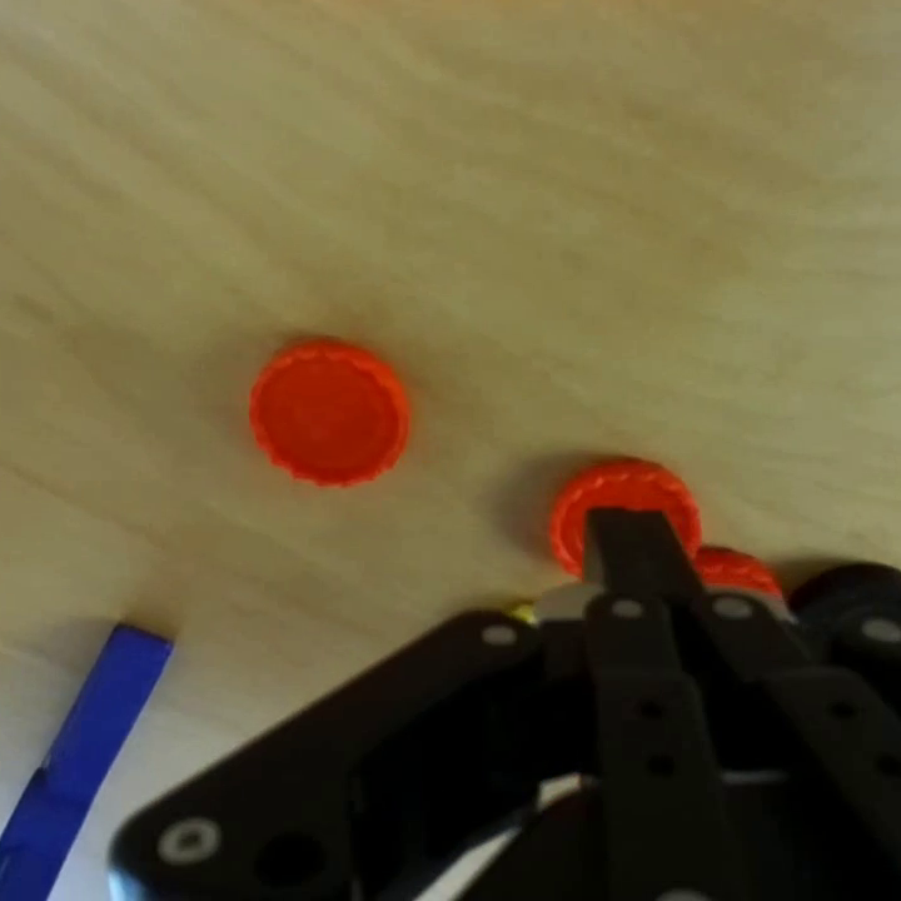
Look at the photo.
Give the red circle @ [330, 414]'s coordinates in the camera frame, in millimetres, with axes x right, y up, z backward.
[-27, 9, -181]
